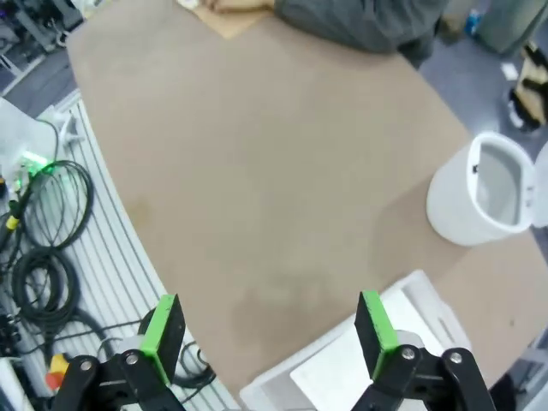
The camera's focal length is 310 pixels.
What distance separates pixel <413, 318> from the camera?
Close to 429 mm.

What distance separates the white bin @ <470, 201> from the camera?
Close to 337 mm.

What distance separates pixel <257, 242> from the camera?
Close to 470 mm.

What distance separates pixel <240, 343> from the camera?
Close to 437 mm.

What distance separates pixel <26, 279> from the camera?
Close to 600 mm.

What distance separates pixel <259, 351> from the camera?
Close to 434 mm.

